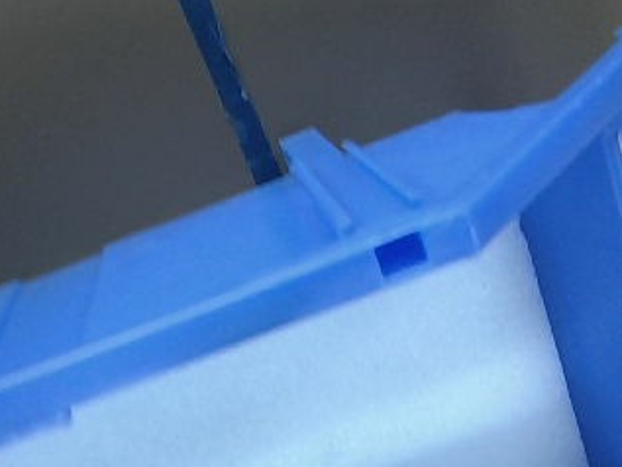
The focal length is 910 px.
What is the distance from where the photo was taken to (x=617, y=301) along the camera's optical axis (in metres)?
0.304

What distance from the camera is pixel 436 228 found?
19.6 centimetres

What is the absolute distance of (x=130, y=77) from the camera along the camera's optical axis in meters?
0.316

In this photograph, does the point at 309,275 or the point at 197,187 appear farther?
the point at 197,187

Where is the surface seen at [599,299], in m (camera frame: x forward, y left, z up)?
(0.311, -0.094, -0.022)

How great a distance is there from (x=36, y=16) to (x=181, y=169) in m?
0.073

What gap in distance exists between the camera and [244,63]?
1.054 feet

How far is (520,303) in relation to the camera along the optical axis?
0.338m

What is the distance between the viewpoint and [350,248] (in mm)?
195

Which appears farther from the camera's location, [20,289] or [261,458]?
[261,458]

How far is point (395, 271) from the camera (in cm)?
19.7

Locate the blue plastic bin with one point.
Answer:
(155, 303)

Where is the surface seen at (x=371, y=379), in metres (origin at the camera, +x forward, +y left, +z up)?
(0.335, -0.022, -0.053)

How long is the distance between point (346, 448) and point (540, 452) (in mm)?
74

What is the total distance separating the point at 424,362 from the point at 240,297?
158 millimetres

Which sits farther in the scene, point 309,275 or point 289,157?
point 289,157

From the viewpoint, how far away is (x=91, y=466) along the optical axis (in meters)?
0.325
